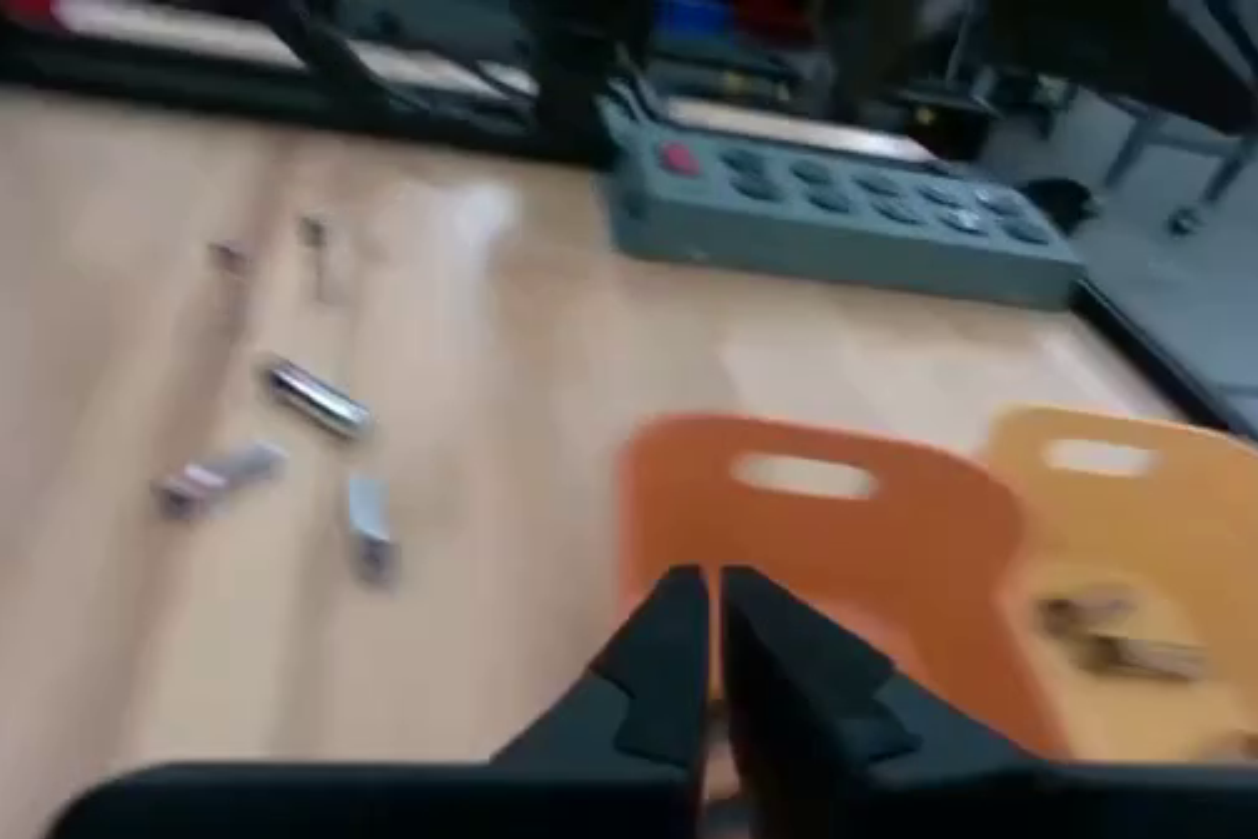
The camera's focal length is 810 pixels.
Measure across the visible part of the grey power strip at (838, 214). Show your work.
Actual size ≈ 32.1 cm
Opposite edges: (604, 185), (1065, 244)
Apparent size = sqrt((1065 - 604)^2 + (244 - 185)^2) = 465 px
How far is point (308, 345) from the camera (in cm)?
36.5
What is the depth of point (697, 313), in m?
0.460
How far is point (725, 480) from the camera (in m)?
0.273
